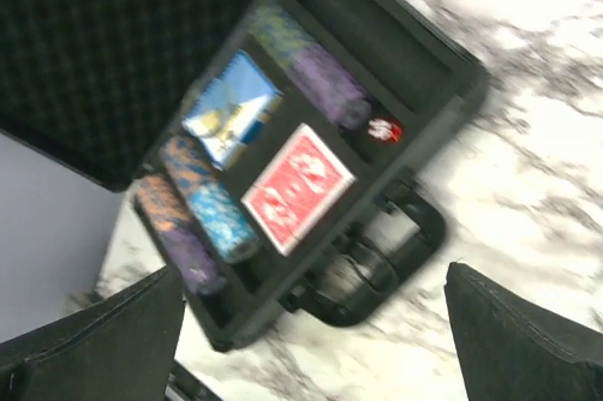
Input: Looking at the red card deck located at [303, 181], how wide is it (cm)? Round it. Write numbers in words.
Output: Nine centimetres.
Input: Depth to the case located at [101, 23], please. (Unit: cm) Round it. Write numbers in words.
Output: Forty-four centimetres.
